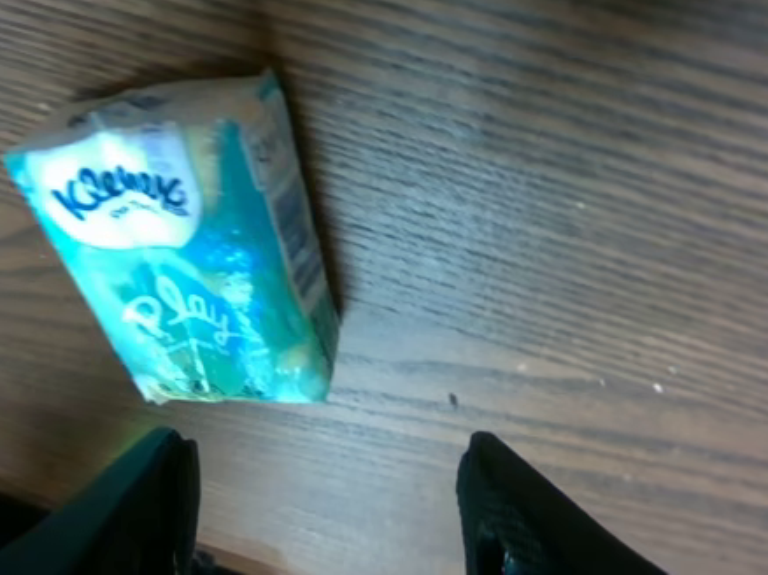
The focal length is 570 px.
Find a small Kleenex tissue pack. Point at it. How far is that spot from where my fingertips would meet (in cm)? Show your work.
Where the fingertips would meet: pixel (311, 462), depth ≈ 9.5 cm
Small Kleenex tissue pack: pixel (158, 179), depth ≈ 10.2 cm
Forward = object depth - fingertip depth = 10.2 - 9.5 = 0.7 cm
Right of the fingertips ≈ -2.7 cm
Down from the fingertips ≈ -4.8 cm
Total distance = √(forward² + right² + down²) = √(0.7² + (-2.7)² + (-4.8)²) = 5.6 cm
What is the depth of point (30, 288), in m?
0.177
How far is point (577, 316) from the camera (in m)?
0.134
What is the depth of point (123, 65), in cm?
12.0
